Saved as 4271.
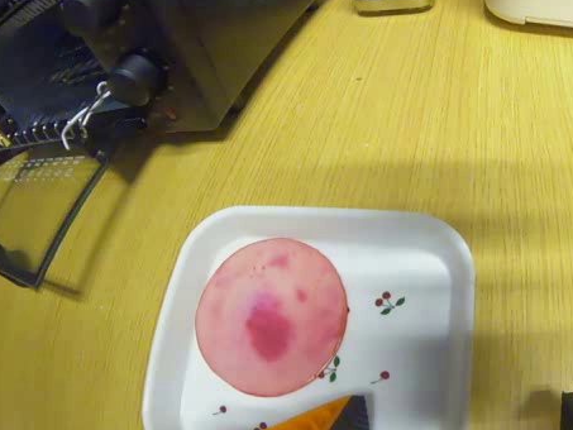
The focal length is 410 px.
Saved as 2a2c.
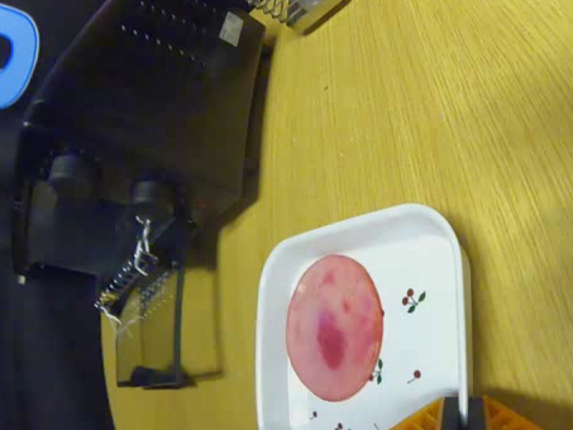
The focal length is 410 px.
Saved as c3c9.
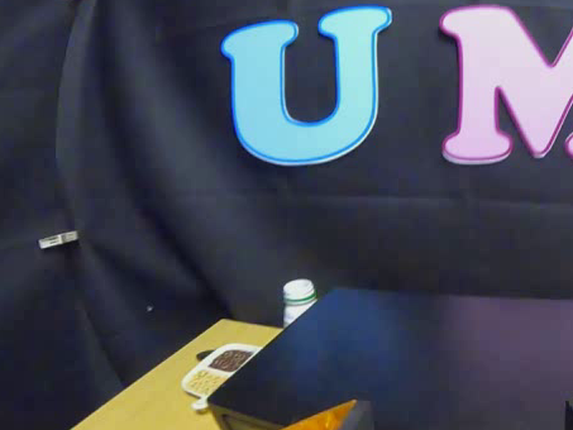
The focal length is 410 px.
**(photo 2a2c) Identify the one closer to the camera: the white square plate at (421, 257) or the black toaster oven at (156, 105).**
The white square plate.

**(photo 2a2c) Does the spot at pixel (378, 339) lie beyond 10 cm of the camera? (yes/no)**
Yes.

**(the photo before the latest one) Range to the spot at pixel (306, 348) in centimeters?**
~23.4 cm.

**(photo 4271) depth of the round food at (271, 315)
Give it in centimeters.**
~20.3 cm.

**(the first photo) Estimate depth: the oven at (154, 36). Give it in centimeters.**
~22.1 cm.

